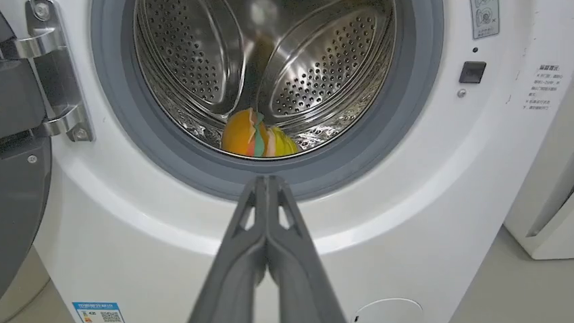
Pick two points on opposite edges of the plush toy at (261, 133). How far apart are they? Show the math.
Actual size ≈ 11.6 cm
Endpoints: (226, 128), (291, 139)
Size in the image = √((291 − 226)² + (139 − 128)²) = 66 px
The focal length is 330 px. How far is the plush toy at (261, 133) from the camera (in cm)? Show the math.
Depth = focal length × actual size / size in the image = 330 × 11.6 / 66 = 58.0 cm
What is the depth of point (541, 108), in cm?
33.8
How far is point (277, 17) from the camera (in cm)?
67.4
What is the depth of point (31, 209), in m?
0.322
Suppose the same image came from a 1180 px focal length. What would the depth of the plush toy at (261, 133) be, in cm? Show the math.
Depth = focal length × actual size / size in the image = 1180 × 11.6 / 66 = 207.4 cm
